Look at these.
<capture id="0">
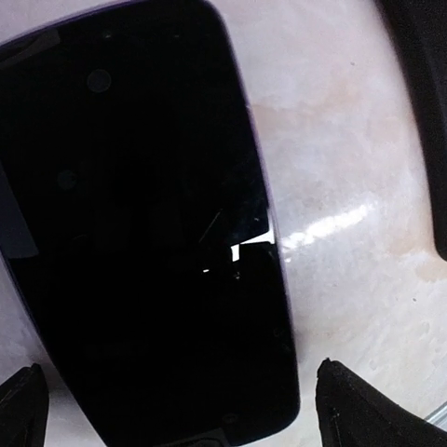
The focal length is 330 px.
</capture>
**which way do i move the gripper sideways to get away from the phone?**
right

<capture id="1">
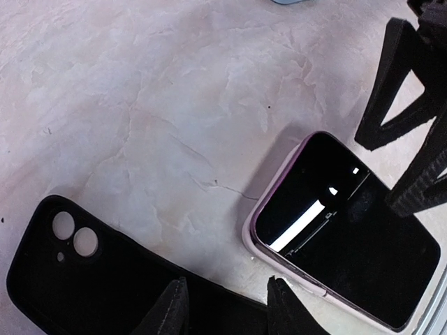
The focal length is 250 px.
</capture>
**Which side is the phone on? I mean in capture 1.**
right

